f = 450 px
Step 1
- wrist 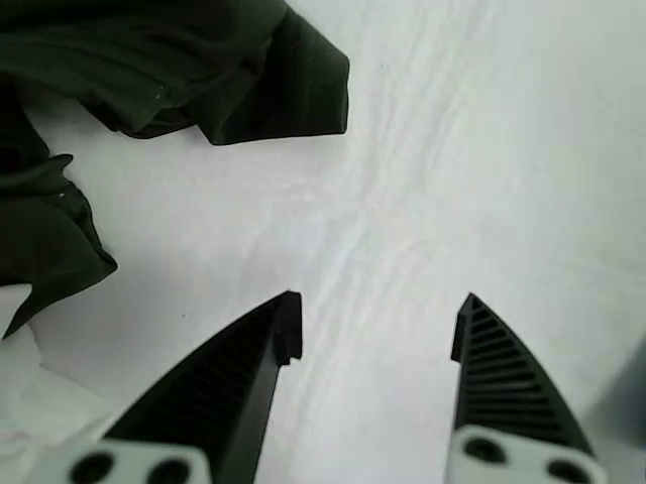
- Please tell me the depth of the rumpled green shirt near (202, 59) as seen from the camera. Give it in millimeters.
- It's roughly 128 millimetres from the lens.
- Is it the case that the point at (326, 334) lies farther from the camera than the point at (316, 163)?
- Yes.
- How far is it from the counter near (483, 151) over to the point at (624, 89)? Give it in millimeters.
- 52 millimetres
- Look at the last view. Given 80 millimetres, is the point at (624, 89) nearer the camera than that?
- No.
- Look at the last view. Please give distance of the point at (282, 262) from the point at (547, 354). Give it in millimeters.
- They're about 125 millimetres apart.
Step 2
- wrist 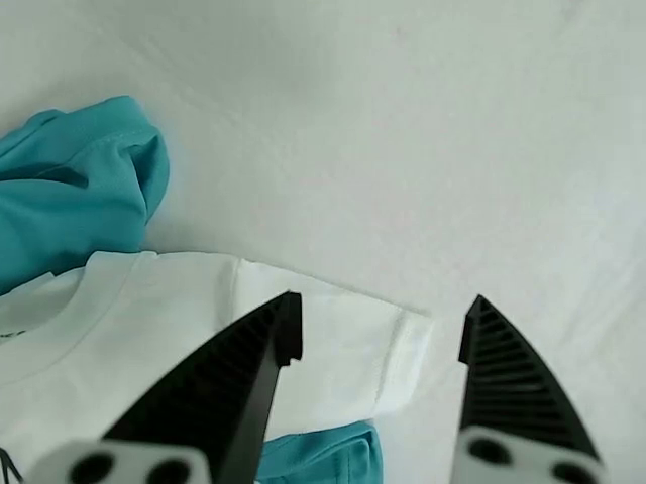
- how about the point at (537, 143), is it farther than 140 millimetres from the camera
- Yes.
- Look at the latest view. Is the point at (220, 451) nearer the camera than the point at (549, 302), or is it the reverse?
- That would be the point at (220, 451).
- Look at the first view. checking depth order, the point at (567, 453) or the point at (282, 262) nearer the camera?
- Looks like the point at (567, 453).
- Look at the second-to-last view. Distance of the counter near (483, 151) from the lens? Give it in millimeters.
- About 171 millimetres from the camera.
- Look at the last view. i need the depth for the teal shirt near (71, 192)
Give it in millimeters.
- Around 210 millimetres.
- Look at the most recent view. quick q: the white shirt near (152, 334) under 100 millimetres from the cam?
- No.
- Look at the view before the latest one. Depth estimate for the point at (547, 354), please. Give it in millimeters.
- About 204 millimetres.
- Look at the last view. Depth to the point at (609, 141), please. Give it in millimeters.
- Somewhere near 230 millimetres.
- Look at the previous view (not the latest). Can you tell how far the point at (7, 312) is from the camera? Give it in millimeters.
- 175 millimetres.
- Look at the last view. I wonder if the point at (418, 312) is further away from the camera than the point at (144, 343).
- Yes.
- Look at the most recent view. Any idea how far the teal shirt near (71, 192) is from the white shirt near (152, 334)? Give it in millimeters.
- approx 75 millimetres
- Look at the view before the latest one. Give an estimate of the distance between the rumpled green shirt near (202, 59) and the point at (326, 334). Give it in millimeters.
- Best guess: 122 millimetres.
